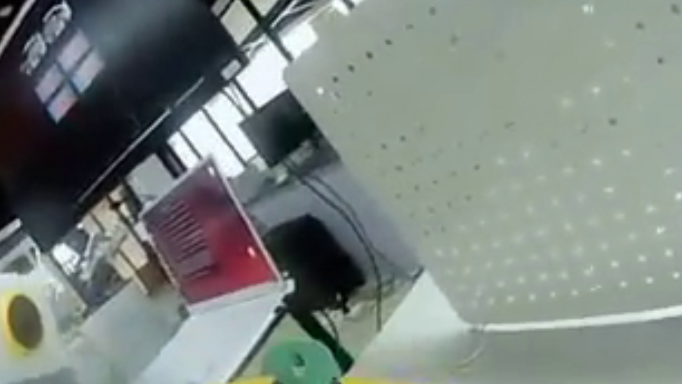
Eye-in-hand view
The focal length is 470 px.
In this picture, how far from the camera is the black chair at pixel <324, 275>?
Its depth is about 2.715 meters.
